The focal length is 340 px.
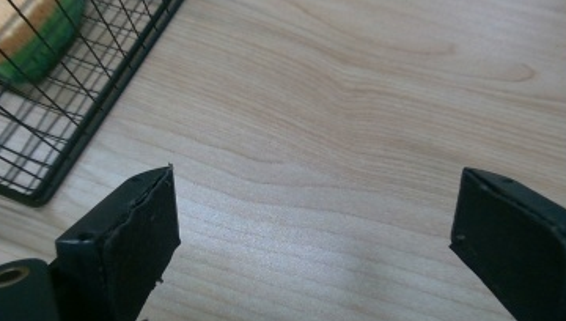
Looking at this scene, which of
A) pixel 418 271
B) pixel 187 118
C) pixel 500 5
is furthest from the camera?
pixel 500 5

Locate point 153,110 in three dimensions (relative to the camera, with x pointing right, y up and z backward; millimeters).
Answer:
(-60, 23, -160)

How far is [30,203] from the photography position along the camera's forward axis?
0.135 m

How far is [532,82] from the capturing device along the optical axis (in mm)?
173

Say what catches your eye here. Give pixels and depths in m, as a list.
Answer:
- orange sponge (7, 21): 0.142 m

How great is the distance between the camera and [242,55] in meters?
0.173

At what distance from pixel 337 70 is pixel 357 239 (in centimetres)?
8.5

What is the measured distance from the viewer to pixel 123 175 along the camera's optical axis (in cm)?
14.7

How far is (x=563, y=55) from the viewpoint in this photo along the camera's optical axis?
7.13 inches

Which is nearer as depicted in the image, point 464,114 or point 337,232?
point 337,232

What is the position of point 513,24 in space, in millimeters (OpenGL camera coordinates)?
(129, 76, -189)

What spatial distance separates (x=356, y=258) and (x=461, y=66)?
0.377 feet

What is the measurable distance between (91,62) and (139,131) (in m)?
0.047

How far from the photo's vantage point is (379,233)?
140 millimetres

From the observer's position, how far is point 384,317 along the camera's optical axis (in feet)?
0.421

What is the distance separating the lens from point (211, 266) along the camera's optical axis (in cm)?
13.4

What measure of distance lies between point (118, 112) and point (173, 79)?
3.0 cm

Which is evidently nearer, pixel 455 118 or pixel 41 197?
pixel 41 197
